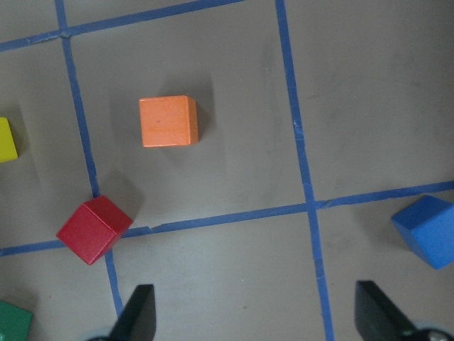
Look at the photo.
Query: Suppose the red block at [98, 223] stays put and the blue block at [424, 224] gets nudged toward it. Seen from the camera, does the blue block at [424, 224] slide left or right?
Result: Left.
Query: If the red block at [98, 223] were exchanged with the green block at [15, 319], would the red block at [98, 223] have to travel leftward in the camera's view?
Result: Yes.
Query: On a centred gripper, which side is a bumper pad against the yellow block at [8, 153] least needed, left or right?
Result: Right.
